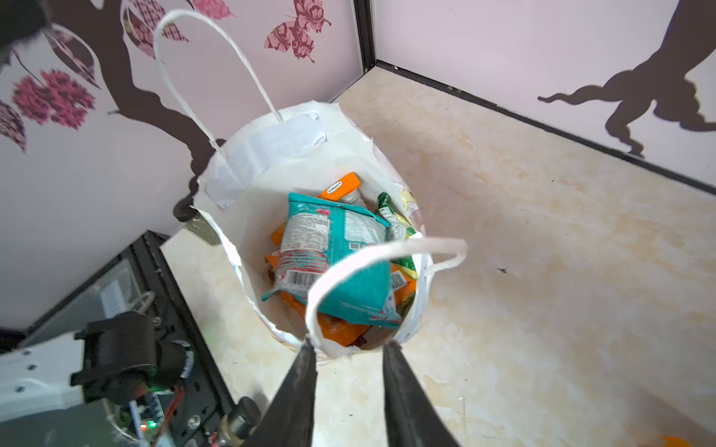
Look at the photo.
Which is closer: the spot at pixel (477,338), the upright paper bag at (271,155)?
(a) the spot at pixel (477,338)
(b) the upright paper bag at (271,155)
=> (b) the upright paper bag at (271,155)
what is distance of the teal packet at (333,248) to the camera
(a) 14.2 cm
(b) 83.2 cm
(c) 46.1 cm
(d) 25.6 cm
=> (d) 25.6 cm
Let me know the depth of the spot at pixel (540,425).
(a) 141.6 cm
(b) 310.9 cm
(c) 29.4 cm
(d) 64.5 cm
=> (c) 29.4 cm
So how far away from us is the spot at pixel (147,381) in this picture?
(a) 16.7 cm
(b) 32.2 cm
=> (b) 32.2 cm
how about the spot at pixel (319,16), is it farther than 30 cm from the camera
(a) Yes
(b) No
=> (a) Yes
